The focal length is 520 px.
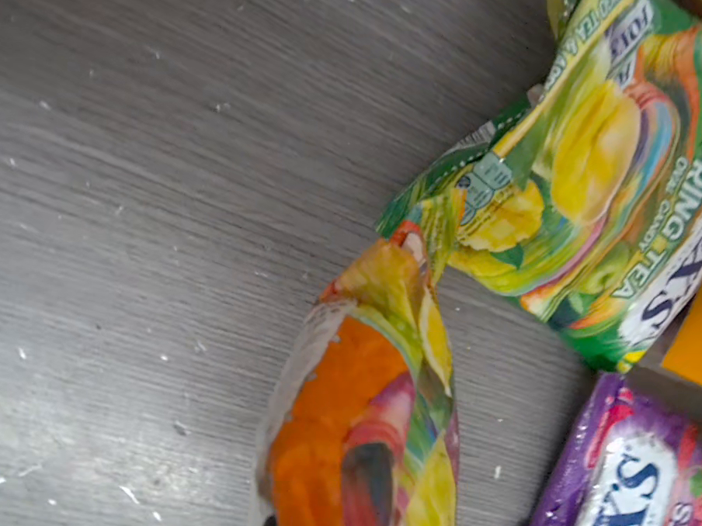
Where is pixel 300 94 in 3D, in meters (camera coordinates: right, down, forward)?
(-0.019, -0.056, 0.189)

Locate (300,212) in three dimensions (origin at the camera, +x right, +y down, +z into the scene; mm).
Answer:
(-19, -17, 195)

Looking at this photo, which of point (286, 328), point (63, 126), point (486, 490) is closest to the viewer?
point (63, 126)

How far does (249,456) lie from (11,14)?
0.16 m

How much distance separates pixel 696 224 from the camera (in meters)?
0.20

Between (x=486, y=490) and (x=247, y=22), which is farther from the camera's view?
(x=486, y=490)

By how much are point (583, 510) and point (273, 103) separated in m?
0.21

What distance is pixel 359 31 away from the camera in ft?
0.63

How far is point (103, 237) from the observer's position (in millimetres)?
175

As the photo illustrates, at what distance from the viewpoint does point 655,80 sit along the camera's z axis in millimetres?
196

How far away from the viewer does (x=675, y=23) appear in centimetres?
19.7

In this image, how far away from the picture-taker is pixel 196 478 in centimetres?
19.7

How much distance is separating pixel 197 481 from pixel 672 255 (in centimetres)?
20.2

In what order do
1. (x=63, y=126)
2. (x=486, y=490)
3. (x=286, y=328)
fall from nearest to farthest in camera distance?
(x=63, y=126), (x=286, y=328), (x=486, y=490)

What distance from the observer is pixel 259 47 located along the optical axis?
0.18m

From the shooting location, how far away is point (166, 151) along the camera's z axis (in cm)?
17.8

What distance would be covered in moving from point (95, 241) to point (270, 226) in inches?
2.32

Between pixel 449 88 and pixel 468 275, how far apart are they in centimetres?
6.9

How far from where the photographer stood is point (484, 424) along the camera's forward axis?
0.767 feet

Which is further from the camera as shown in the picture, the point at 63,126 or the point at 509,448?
the point at 509,448

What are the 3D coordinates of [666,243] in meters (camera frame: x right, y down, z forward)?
(0.121, -0.006, 0.200)

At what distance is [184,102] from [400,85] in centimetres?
7.9

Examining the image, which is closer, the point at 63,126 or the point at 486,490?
the point at 63,126
